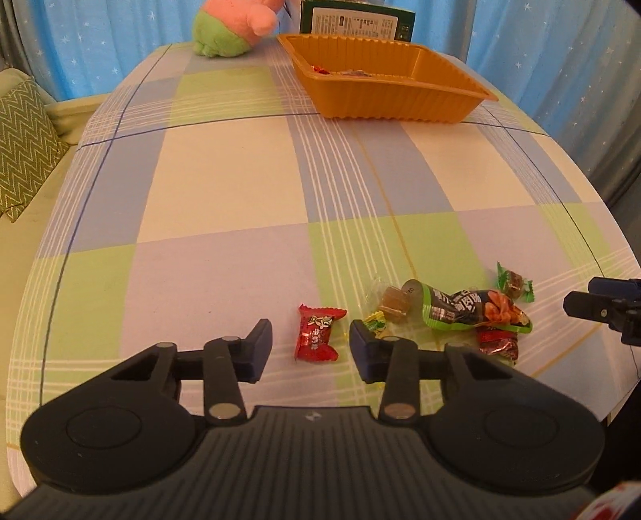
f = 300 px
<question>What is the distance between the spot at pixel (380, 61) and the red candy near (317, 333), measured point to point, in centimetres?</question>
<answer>47.0 centimetres.</answer>
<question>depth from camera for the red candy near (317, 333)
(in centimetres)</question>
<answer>17.6 centimetres.</answer>
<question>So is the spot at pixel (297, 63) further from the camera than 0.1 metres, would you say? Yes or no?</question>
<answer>Yes.</answer>
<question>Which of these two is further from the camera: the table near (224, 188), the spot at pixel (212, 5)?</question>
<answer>The spot at pixel (212, 5).</answer>
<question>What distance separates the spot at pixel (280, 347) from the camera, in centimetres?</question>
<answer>18.7 centimetres.</answer>
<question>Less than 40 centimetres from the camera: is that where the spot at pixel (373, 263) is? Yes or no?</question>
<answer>Yes.</answer>
